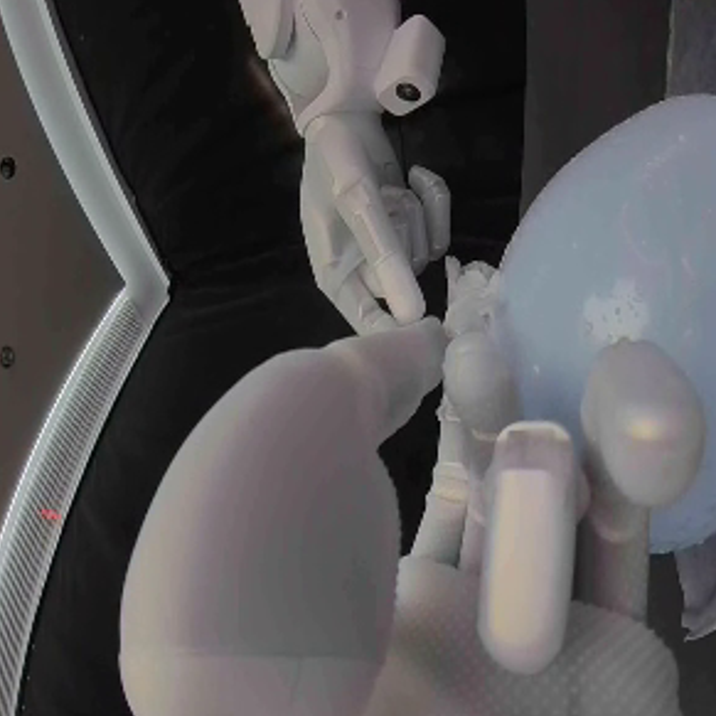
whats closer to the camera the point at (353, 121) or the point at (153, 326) point at (353, 121)
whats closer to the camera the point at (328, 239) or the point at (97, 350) point at (328, 239)
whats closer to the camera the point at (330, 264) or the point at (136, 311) point at (330, 264)
